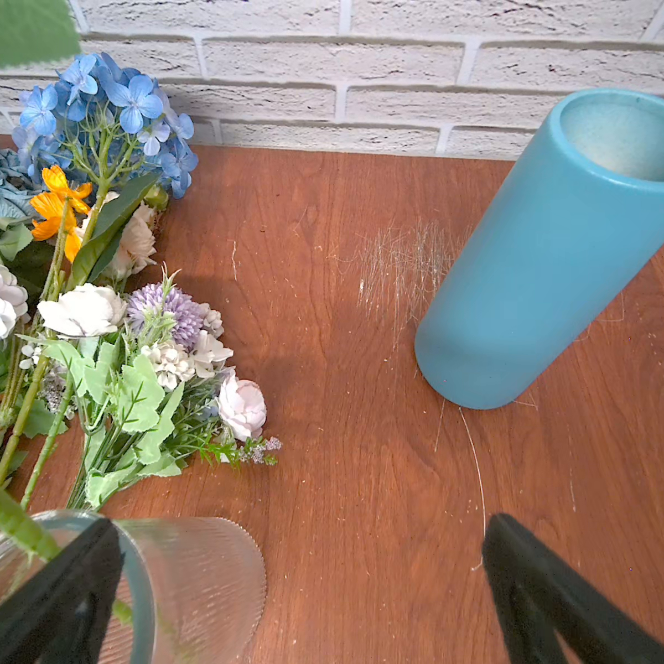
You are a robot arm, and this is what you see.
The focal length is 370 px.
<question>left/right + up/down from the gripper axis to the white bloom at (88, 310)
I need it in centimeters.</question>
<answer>15.0 left, 2.6 down</answer>
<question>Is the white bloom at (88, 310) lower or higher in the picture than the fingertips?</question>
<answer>higher</answer>
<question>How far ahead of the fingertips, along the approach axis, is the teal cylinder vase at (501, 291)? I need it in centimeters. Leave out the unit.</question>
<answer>14.3</answer>
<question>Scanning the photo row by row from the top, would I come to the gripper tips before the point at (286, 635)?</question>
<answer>yes</answer>
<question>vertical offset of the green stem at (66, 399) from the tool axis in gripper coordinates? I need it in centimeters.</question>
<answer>10.1 down</answer>
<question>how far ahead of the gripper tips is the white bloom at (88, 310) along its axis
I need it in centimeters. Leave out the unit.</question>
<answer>18.5</answer>
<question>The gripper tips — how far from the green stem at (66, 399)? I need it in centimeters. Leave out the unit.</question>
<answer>28.4</answer>
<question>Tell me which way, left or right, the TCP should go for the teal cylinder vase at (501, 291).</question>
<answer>right</answer>
